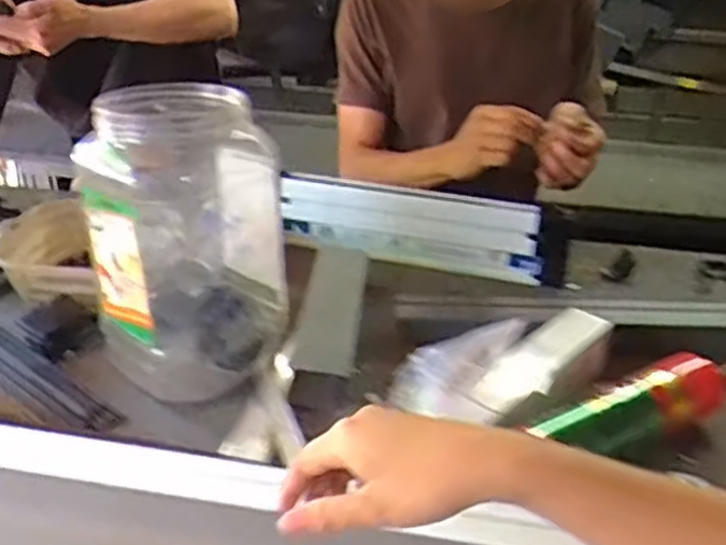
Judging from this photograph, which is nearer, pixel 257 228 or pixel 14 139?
pixel 257 228

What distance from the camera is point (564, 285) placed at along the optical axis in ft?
3.509

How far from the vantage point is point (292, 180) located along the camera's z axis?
1.142 metres

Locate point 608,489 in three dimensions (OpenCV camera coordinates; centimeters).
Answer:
(12.9, 11.4, 41.2)

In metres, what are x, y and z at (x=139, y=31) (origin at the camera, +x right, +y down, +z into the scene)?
(-0.401, -0.431, 1.380)

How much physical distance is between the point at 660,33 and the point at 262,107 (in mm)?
1059

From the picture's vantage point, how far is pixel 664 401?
0.739 metres

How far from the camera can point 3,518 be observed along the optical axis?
24.25 inches

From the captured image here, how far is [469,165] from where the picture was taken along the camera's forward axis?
1018 millimetres

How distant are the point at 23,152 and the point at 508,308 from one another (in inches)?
63.77

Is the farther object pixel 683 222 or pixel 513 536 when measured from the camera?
pixel 683 222

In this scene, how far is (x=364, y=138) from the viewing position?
1265 mm

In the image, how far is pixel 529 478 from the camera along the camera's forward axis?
1.364 ft

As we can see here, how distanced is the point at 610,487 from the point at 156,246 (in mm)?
641

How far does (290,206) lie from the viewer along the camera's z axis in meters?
1.150

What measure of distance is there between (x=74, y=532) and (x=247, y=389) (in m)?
0.247

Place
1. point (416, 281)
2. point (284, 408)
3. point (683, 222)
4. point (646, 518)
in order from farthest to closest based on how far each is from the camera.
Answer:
point (683, 222)
point (416, 281)
point (284, 408)
point (646, 518)

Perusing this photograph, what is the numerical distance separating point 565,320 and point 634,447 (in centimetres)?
17.4

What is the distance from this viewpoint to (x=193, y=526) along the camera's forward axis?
582 millimetres

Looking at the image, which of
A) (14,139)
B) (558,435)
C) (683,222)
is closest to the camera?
(558,435)

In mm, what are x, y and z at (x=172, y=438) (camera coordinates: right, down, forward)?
(-183, 160, 742)

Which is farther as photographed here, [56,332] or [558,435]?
[56,332]

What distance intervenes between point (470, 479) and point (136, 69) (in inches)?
50.48
